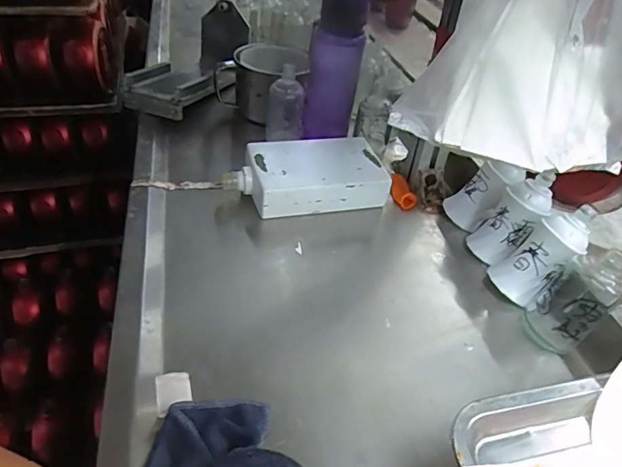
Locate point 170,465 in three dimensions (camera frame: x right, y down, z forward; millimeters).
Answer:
(-98, 162, 327)

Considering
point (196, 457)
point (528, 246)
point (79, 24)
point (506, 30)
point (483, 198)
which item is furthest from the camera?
point (79, 24)

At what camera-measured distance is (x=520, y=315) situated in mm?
507

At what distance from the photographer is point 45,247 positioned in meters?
1.100

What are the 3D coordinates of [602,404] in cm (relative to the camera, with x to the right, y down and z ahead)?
(21.7, 12.7, 34.9)

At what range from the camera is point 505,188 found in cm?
55.8

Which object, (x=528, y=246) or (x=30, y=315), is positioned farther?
(x=30, y=315)

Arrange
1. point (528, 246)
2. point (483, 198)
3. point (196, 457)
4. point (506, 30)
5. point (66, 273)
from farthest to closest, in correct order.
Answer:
point (66, 273) → point (483, 198) → point (528, 246) → point (506, 30) → point (196, 457)

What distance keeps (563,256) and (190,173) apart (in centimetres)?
51.4

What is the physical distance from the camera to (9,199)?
3.344 ft

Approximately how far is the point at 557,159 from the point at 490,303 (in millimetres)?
178

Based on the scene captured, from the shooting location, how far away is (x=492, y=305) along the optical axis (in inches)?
20.77

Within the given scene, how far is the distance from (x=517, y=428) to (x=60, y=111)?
92.5cm

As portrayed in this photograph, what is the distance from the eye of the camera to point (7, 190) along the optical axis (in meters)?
0.999

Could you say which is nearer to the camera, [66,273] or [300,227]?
[300,227]

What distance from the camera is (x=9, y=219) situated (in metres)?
1.048

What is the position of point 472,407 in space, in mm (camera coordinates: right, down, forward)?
(111, 119, 321)

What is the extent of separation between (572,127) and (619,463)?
0.272 m

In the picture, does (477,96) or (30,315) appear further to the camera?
(30,315)

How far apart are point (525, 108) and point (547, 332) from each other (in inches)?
9.02

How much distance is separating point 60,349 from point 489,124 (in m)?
0.872

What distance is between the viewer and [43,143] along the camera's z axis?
3.138 ft

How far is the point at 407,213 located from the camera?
639 mm
